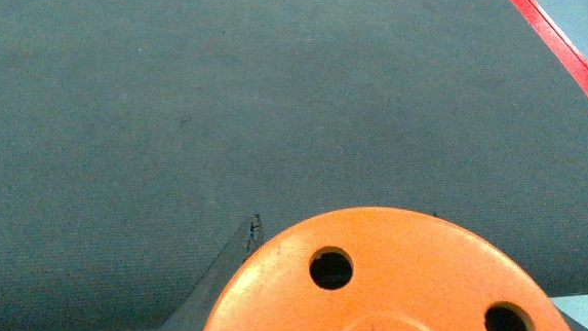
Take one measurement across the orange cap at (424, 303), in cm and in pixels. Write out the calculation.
Physical span ≈ 5.4 cm
Opposite edges: (217, 303), (551, 303)
Span in pixels = 551 - 217 = 334 px
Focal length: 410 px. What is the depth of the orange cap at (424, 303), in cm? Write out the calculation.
Depth = focal length * physical span / span in pixels = 410 * 5.4 / 334 = 6.6 cm
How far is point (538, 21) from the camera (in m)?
0.41
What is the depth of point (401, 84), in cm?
41.1
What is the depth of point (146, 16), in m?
0.47
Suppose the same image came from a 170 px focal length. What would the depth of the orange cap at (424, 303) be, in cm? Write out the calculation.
Depth = focal length * physical span / span in pixels = 170 * 5.4 / 334 = 2.7 cm
